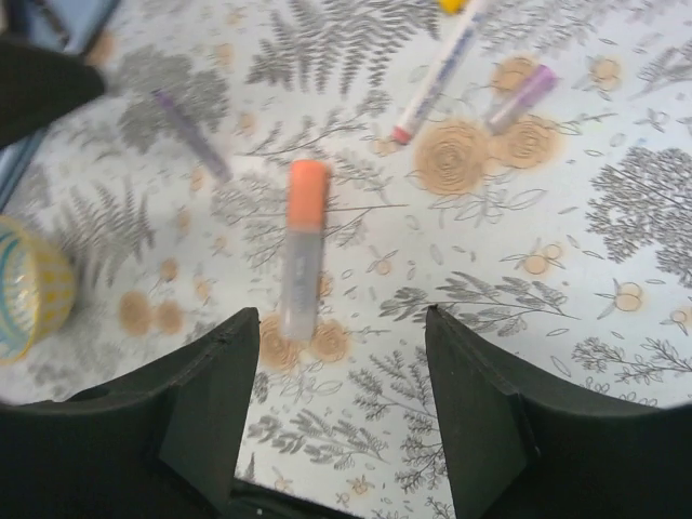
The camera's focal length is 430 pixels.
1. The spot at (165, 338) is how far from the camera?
Approximately 34.9 centimetres.
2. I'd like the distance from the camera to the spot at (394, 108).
26.5 centimetres from the camera.
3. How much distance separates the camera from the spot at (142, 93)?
35.5 centimetres or so.
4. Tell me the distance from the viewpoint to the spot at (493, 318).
Depth: 24.4 centimetres.
